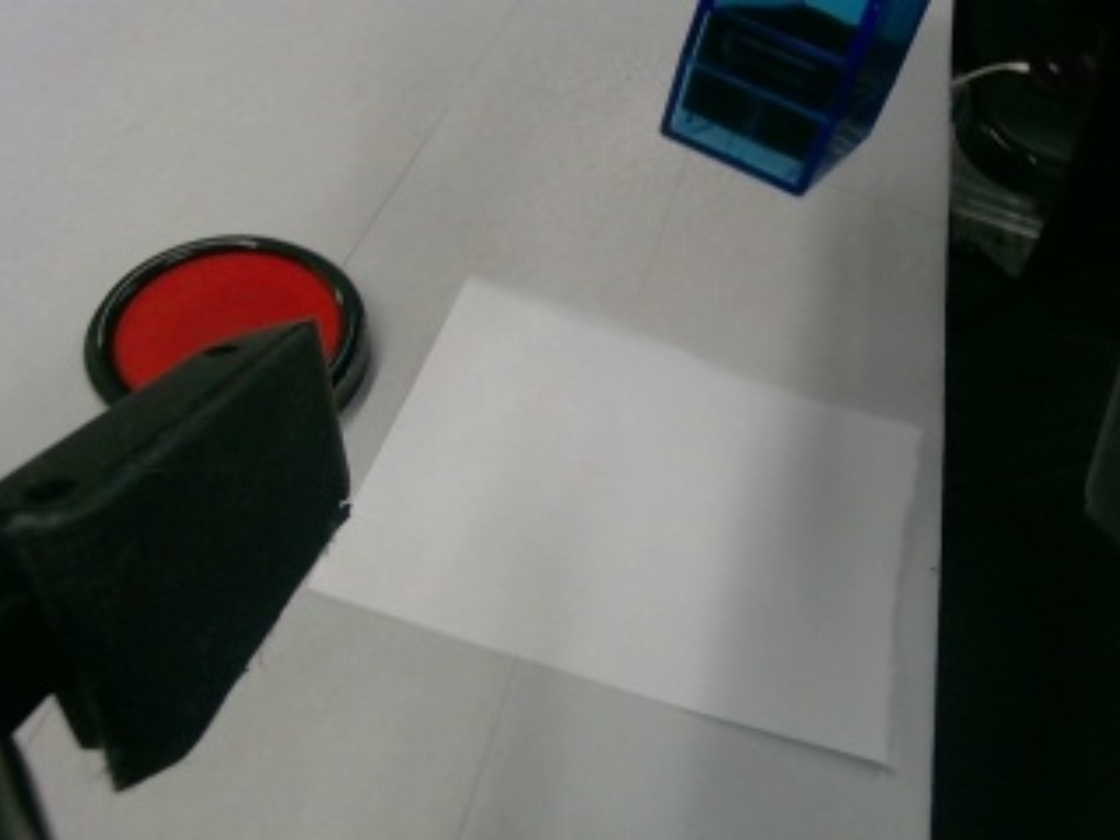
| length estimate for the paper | 148 mm |
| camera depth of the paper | 212 mm |
